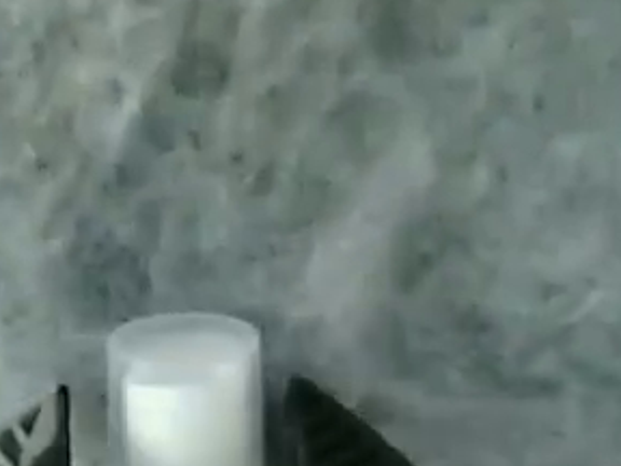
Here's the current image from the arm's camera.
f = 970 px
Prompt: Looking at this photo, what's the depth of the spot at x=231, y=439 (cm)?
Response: The spot at x=231, y=439 lies at roughly 12.2 centimetres from the camera.

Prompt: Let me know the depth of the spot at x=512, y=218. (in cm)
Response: In this image, the depth of the spot at x=512, y=218 is roughly 14.0 centimetres.

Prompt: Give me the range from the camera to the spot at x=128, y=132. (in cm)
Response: The camera sees the spot at x=128, y=132 at a depth of 13.1 centimetres.

